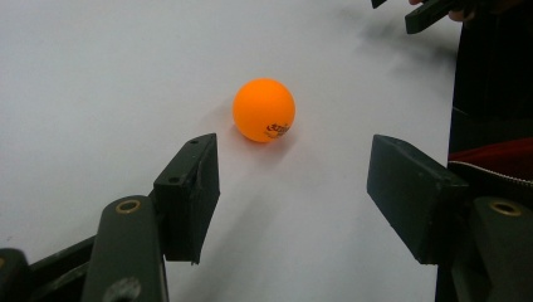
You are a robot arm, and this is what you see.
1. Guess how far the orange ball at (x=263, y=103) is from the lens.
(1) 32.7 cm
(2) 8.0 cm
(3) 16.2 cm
(3)
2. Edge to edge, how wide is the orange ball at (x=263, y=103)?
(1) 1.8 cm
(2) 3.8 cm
(2)
